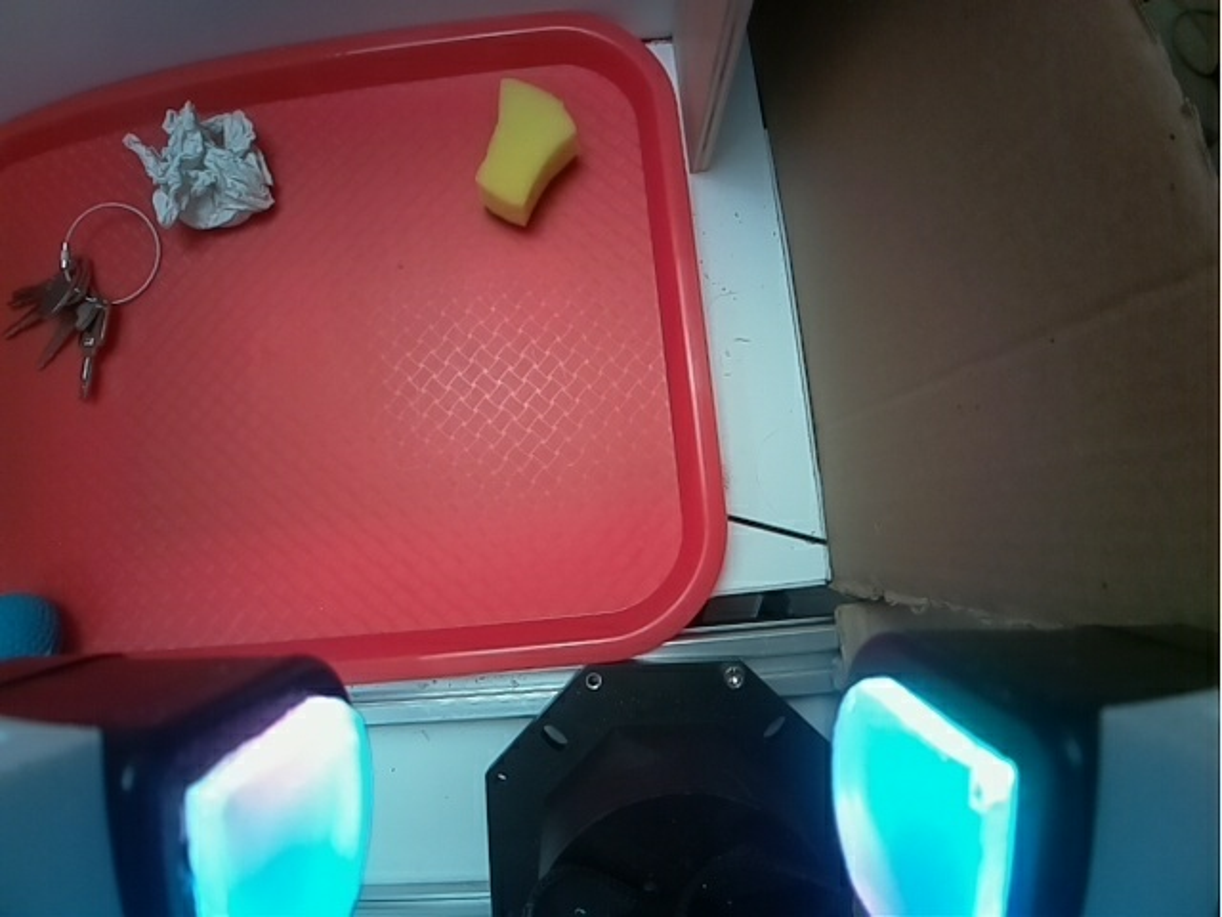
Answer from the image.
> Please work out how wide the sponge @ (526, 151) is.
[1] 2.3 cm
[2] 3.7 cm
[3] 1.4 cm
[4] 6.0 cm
[2]
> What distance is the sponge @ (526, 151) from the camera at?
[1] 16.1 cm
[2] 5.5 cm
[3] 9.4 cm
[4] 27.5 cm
[4]
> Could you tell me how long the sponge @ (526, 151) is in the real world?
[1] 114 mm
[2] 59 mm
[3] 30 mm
[2]
